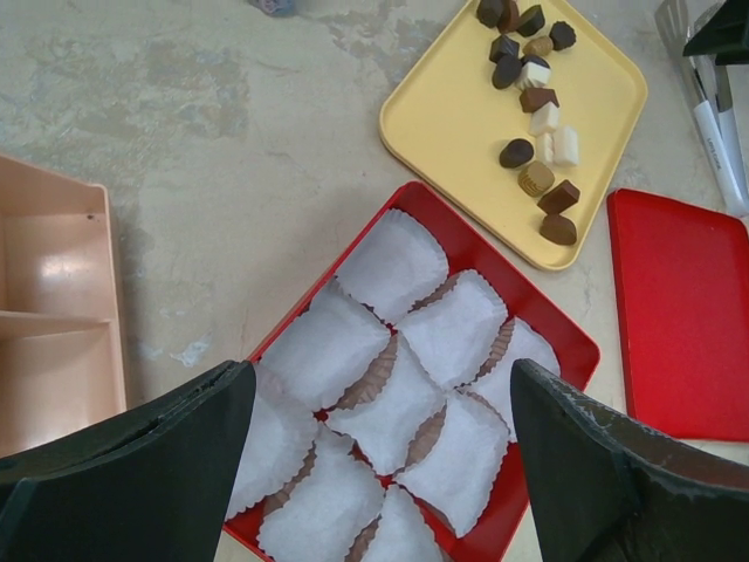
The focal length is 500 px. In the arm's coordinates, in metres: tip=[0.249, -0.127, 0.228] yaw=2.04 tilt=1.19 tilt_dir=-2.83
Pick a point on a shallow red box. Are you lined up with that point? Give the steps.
Shallow red box: pixel (473, 254)
Where the gripper would land if lowered straight down: (278, 419)
Gap right in the image ~ 0.134 m
Gap up in the image ~ 0.124 m
Image right, in the arm's axes = (cos(yaw), sin(yaw)) = (cos(2.04), sin(2.04)) = (-0.452, 0.892)
Image up, in the arm's axes = (-sin(yaw), cos(yaw)) = (-0.892, -0.452)
Move = gap right * image right + gap up * image up = 0.134 * (-0.452, 0.892) + 0.124 * (-0.892, -0.452) = (-0.171, 0.063) m
New position = tip + move = (0.249, -0.127) + (-0.171, 0.063) = (0.078, -0.064) m
Distance to move = sqrt((-0.171)**2 + 0.063**2) = 0.182 m
Lined up (within 0.02 m)? 0.182 >= 0.02, so no
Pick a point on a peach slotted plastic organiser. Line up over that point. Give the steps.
Peach slotted plastic organiser: pixel (14, 351)
Where the gripper would land if lowered straight down: (278, 419)
Gap right in the image ~ -0.147 m
Gap up in the image ~ 0.029 m
Image right, in the arm's axes = (cos(yaw), sin(yaw)) = (cos(2.04), sin(2.04)) = (-0.452, 0.892)
Image up, in the arm's axes = (-sin(yaw), cos(yaw)) = (-0.892, -0.452)
Move = gap right * image right + gap up * image up = -0.147 * (-0.452, 0.892) + 0.029 * (-0.892, -0.452) = (0.041, -0.144) m
New position = tip + move = (0.249, -0.127) + (0.041, -0.144) = (0.290, -0.271) m
Distance to move = sqrt(0.041**2 + (-0.144)**2) = 0.150 m
Lined up to begin with (within 0.02 m)? 0.150 >= 0.02, so no
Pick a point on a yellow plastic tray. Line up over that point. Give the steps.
Yellow plastic tray: pixel (448, 120)
Where the gripper would land if lowered straight down: (278, 419)
Gap right in the image ~ 0.132 m
Gap up in the image ~ 0.268 m
Image right, in the arm's axes = (cos(yaw), sin(yaw)) = (cos(2.04), sin(2.04)) = (-0.452, 0.892)
Image up, in the arm's axes = (-sin(yaw), cos(yaw)) = (-0.892, -0.452)
Move = gap right * image right + gap up * image up = 0.132 * (-0.452, 0.892) + 0.268 * (-0.892, -0.452) = (-0.299, -0.003) m
New position = tip + move = (0.249, -0.127) + (-0.299, -0.003) = (-0.050, -0.130) m
Distance to move = sqrt((-0.299)**2 + (-0.003)**2) = 0.299 m
Lined up to begin with (within 0.02 m)? 0.299 >= 0.02, so no
